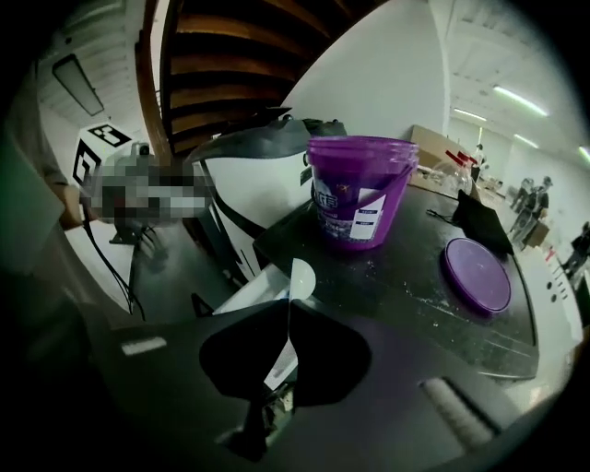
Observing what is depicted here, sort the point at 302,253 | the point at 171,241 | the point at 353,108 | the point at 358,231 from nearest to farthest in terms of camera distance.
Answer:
the point at 358,231 → the point at 302,253 → the point at 353,108 → the point at 171,241

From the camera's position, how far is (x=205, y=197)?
0.15m

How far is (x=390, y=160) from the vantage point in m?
0.12

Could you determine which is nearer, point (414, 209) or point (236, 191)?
point (414, 209)

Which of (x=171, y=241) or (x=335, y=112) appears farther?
(x=171, y=241)

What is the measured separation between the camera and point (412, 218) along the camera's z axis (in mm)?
266

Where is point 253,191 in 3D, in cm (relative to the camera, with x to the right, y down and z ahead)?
(-13.1, -13.6, 45.3)

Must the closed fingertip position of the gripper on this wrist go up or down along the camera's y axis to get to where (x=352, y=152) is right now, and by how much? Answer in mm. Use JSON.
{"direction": "up", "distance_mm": 135}

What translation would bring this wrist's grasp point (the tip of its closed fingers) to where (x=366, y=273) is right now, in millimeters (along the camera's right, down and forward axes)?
(115, 9, 79)

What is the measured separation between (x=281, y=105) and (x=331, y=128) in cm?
99.1

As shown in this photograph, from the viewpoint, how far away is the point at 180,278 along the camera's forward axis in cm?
132.2

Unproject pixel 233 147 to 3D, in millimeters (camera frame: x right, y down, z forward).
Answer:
(-189, -270, 387)

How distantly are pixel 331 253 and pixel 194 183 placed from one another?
231 mm

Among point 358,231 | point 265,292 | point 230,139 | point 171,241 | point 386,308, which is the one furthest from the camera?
point 171,241

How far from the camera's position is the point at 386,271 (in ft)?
0.59

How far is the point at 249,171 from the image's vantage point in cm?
41.3

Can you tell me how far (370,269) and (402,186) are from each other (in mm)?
124

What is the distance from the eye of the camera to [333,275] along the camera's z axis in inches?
7.63

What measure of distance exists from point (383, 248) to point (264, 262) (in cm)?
22.6

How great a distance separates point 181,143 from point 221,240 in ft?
4.06

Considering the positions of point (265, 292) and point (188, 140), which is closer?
point (265, 292)

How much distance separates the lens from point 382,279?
172 mm

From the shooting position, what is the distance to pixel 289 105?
127.6 centimetres

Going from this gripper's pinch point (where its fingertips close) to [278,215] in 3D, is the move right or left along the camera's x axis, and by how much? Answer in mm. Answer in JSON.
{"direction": "left", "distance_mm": 44}

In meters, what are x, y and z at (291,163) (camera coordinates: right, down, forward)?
(-0.003, -0.242, 0.469)

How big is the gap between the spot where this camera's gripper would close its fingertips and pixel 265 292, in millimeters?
194

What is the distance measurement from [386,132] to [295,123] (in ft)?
3.50
